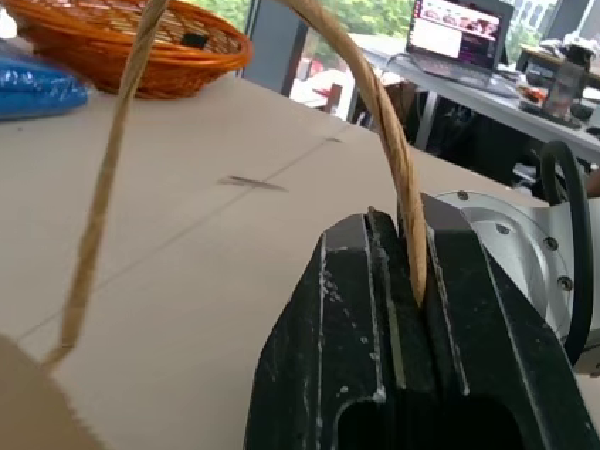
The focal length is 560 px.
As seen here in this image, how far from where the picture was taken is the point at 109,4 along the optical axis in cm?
69.1

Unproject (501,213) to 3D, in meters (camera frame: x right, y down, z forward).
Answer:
(0.070, -0.004, 0.193)

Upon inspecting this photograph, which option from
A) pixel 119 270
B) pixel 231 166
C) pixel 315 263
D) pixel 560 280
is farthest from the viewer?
pixel 231 166

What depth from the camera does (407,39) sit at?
1580mm

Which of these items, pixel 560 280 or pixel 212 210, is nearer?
pixel 560 280

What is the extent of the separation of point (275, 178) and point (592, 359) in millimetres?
359

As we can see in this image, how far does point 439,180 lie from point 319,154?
5.68 inches

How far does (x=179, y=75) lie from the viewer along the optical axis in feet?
1.872

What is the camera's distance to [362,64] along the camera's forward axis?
7.6 cm

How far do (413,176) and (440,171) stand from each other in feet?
2.038

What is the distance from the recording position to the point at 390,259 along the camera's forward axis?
0.244ft

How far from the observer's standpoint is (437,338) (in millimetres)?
62

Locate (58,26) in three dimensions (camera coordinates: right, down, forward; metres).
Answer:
(-0.218, -0.181, 0.510)

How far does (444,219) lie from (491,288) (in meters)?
0.015

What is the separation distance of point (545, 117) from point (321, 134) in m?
0.927

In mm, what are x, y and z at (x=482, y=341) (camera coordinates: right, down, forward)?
(20, 13, 60)

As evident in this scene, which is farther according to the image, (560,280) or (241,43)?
(241,43)

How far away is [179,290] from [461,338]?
0.973 ft

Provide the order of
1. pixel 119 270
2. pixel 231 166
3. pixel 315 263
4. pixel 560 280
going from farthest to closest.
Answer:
pixel 231 166 → pixel 119 270 → pixel 560 280 → pixel 315 263

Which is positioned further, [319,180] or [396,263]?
[319,180]

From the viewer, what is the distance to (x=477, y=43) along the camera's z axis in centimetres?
158.8

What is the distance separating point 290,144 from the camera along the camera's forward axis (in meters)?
0.604

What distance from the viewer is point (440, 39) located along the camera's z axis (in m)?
1.582
